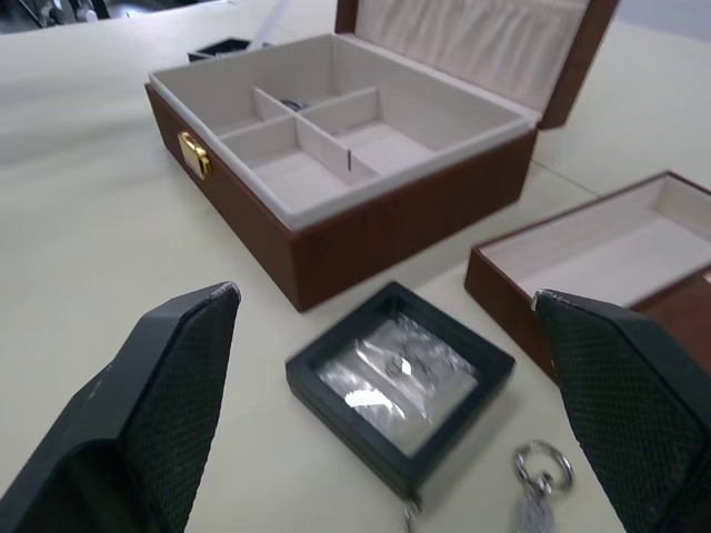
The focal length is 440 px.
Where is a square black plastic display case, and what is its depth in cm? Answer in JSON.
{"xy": [403, 472], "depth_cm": 14.7}
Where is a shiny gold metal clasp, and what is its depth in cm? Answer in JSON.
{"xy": [193, 152], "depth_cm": 25.0}
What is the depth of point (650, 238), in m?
0.24
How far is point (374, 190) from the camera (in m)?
0.21
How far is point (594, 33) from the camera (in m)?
0.23
